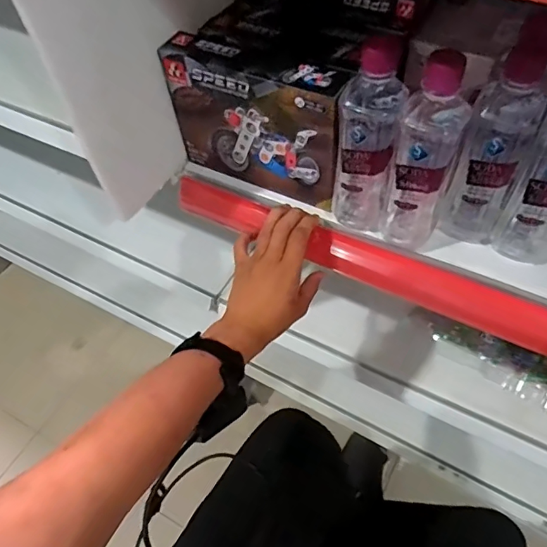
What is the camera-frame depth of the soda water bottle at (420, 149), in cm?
45.3
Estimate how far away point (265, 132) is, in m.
0.511
